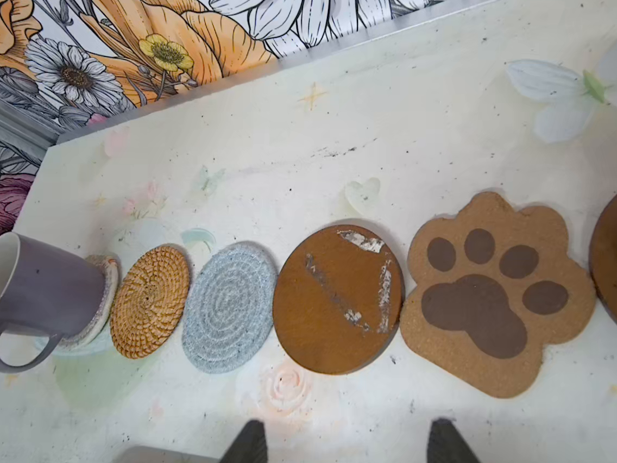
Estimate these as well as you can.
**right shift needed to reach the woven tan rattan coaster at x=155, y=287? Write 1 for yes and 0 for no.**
0

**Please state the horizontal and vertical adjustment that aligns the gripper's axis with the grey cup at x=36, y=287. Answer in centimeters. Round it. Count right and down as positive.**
[-29, 11]

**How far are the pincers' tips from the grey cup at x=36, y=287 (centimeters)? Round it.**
38

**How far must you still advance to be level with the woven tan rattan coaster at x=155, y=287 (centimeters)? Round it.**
25

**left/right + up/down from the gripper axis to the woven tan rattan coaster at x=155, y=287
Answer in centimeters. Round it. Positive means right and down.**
[-19, 13]

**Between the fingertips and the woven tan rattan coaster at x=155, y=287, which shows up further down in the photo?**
the fingertips

